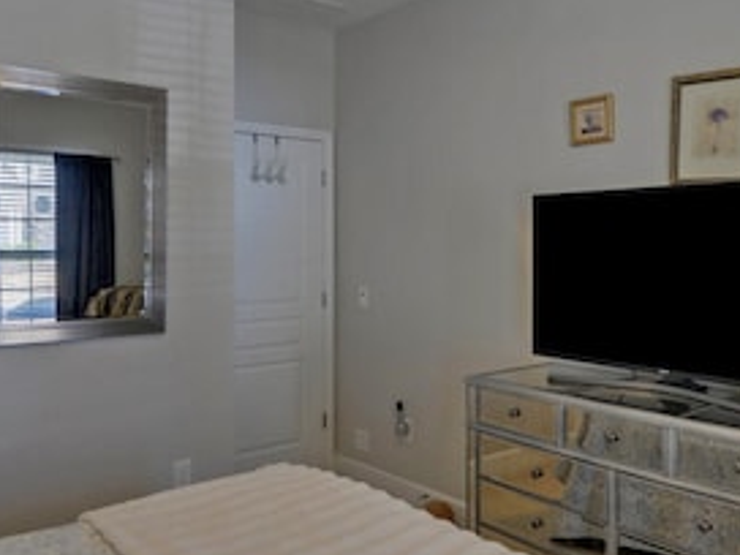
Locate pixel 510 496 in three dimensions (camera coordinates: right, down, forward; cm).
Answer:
(50, 80, 264)

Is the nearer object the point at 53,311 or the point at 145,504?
the point at 145,504

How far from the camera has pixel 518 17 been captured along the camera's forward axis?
316cm

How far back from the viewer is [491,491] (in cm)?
271

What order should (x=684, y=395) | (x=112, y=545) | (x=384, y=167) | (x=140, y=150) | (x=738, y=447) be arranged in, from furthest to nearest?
(x=384, y=167) > (x=140, y=150) > (x=684, y=395) > (x=738, y=447) > (x=112, y=545)

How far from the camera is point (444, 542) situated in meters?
1.58

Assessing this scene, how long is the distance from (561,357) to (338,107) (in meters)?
2.16

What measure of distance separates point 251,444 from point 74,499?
1.29m

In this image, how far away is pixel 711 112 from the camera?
2.54 meters

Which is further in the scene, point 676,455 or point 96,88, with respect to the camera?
point 96,88

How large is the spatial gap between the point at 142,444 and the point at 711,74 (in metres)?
2.62

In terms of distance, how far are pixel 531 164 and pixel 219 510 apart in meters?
2.06

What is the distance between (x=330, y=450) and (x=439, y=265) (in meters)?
1.42

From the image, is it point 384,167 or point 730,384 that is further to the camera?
point 384,167

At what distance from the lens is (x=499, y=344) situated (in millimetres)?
3318

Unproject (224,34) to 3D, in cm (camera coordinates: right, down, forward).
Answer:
(-66, -110, 312)

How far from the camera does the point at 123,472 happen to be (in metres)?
2.90

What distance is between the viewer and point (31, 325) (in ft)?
8.67

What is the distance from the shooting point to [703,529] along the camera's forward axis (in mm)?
2108

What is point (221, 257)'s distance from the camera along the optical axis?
10.5 feet

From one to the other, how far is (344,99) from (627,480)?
106 inches

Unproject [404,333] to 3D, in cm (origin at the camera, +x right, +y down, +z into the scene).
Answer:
(17, 29, 382)

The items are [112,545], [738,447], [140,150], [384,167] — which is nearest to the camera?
[112,545]
